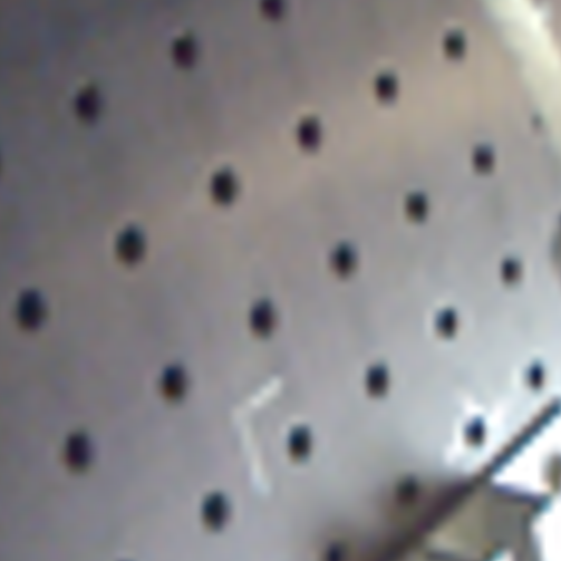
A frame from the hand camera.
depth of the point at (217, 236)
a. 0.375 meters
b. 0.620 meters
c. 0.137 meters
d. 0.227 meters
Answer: d
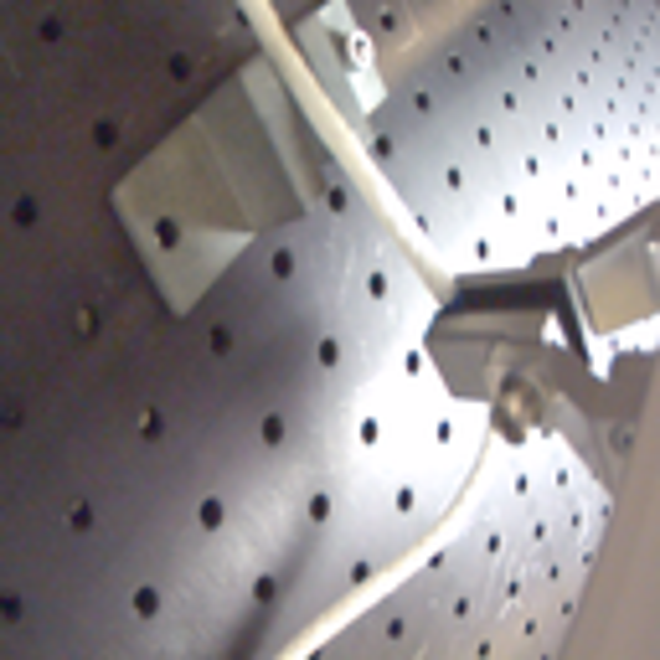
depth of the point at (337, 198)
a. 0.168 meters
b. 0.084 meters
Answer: a
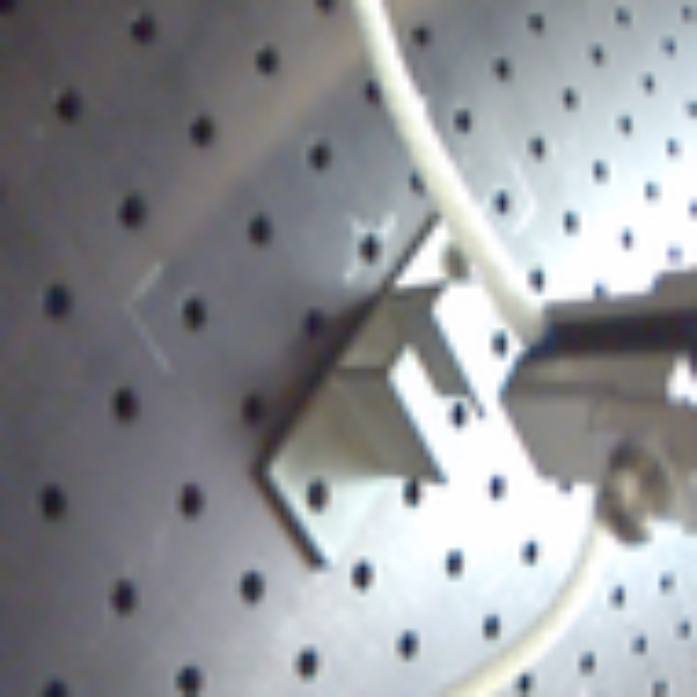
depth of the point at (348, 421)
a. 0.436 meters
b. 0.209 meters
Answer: b
